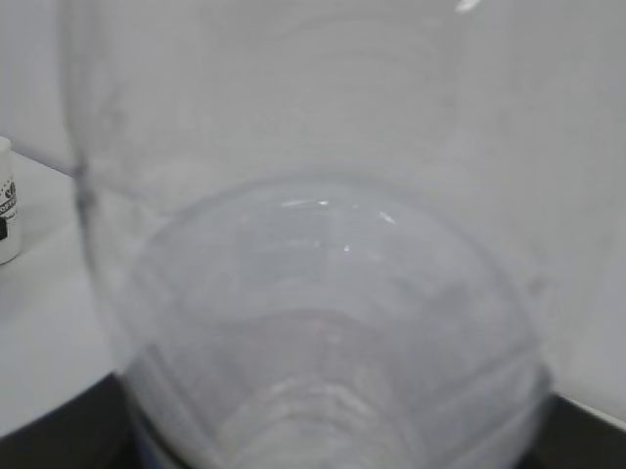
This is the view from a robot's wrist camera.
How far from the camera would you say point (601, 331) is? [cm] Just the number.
35.5
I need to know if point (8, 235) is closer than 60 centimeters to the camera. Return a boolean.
true
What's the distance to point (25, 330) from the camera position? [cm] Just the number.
42.5
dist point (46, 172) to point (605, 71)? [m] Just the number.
0.664
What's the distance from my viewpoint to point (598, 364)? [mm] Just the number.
363
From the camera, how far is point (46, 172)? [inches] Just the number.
26.3
